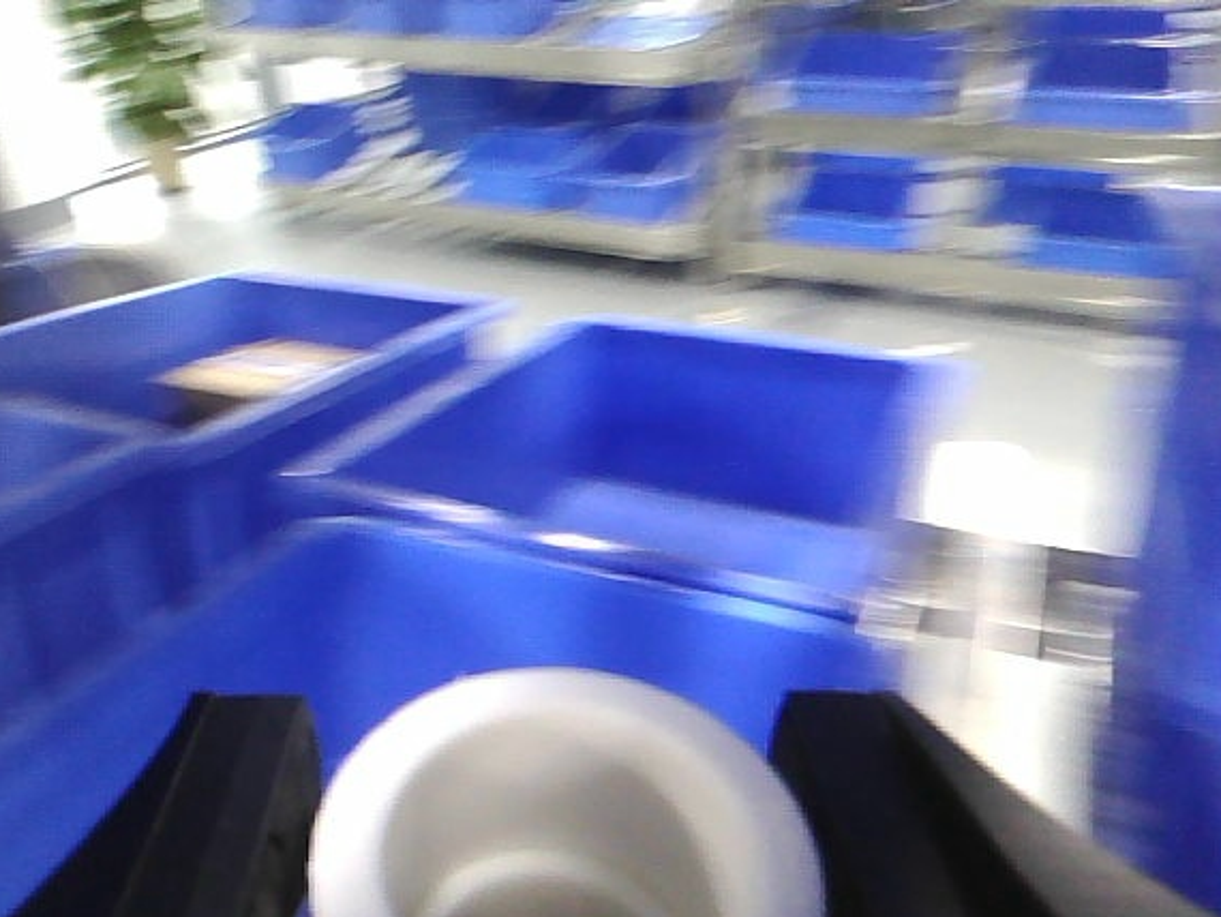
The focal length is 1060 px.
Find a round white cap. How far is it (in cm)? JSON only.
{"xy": [562, 836], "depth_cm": 11.3}
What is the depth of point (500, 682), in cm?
11.6
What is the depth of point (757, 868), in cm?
9.5
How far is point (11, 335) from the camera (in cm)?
90.1
